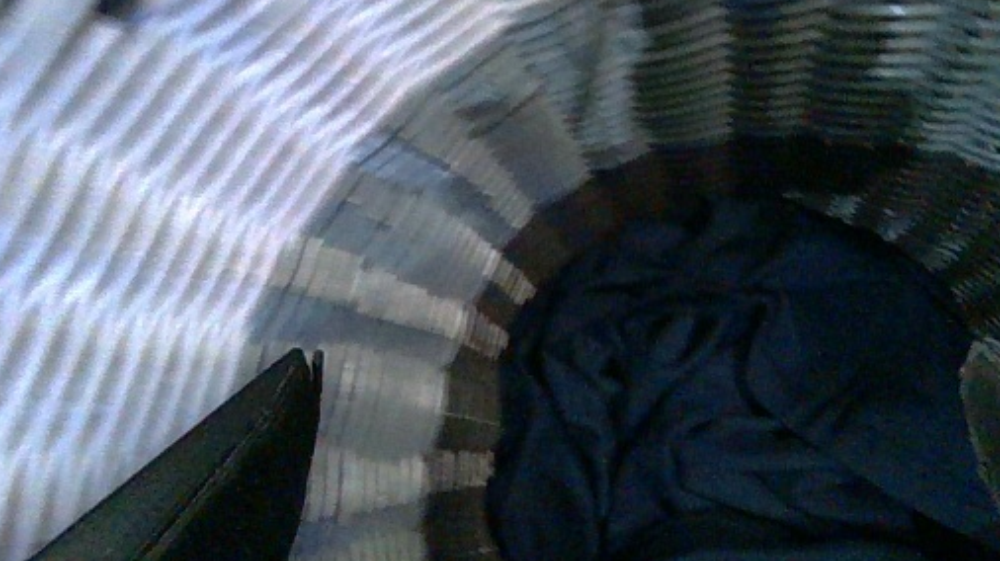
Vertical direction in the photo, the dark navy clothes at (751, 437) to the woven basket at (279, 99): up.
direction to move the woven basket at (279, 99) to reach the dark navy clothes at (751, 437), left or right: right
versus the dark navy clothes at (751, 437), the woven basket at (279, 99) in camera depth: closer
